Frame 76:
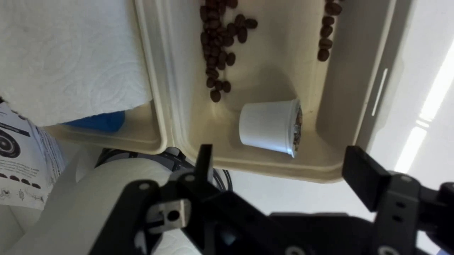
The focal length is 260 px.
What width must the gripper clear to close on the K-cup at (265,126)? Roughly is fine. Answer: Roughly 5 cm.
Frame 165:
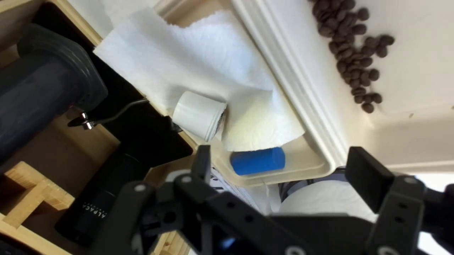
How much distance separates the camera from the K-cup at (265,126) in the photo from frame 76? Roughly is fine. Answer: It's about 21 cm away.
